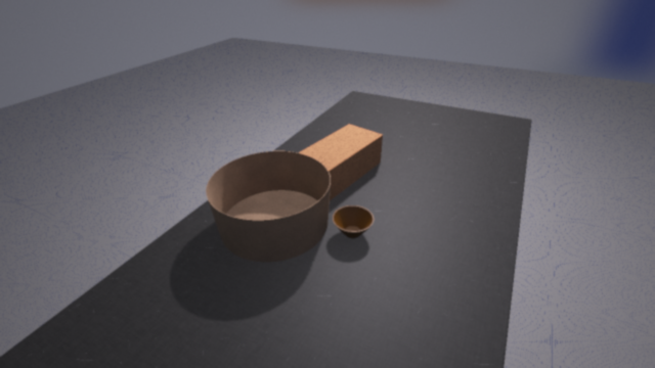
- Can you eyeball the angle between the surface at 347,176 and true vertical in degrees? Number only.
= 0
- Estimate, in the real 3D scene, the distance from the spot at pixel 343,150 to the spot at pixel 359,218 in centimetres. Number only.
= 19.2
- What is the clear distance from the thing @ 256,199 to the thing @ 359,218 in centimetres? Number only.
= 1.1
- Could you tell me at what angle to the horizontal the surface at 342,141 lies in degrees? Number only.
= 0
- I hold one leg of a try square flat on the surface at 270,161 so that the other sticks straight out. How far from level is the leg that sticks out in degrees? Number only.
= 3
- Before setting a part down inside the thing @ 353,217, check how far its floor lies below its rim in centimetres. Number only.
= 3.8
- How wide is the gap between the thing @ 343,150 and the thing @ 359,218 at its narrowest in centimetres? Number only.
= 7.8
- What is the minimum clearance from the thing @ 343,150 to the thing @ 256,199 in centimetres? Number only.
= 0.9
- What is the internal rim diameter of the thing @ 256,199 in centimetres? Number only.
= 24.6
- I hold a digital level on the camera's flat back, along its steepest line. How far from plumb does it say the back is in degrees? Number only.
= 34
